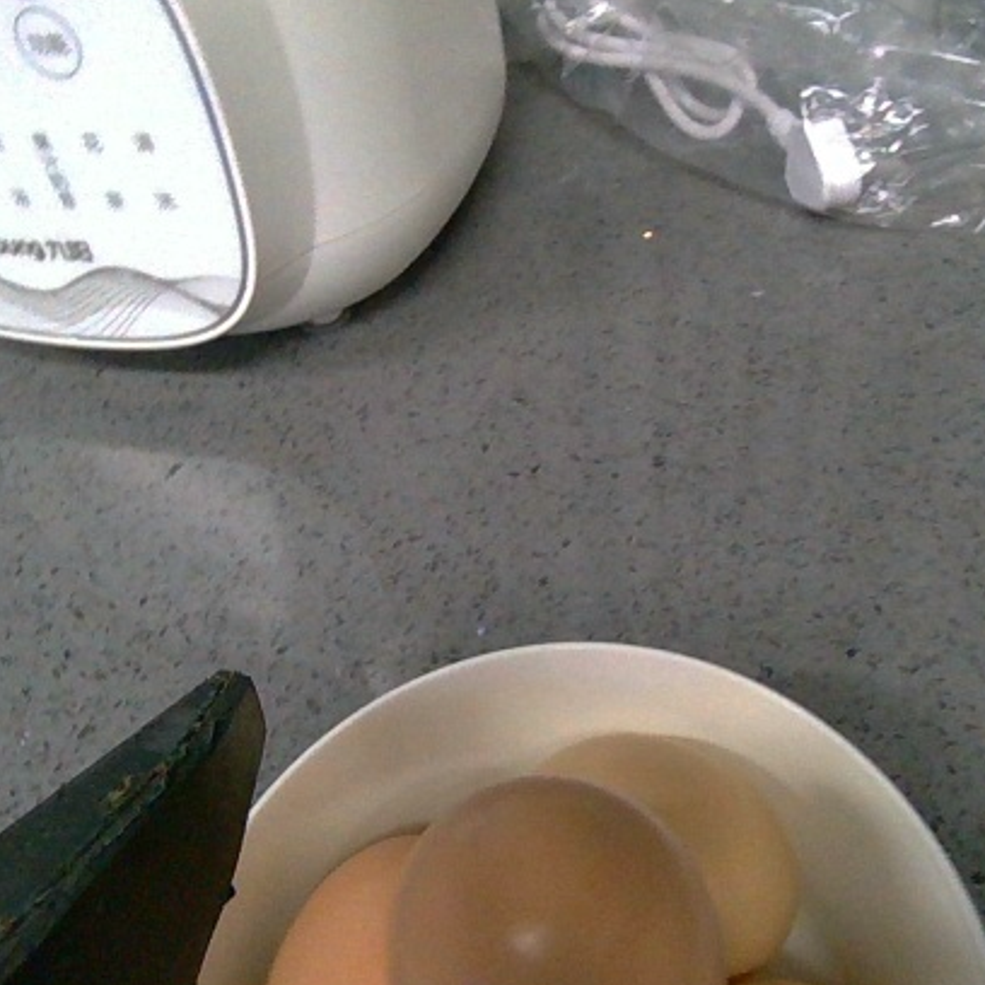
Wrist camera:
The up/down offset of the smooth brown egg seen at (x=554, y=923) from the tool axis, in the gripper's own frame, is 0.8 in down.
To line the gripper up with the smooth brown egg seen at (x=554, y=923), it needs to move 0.3 in left.
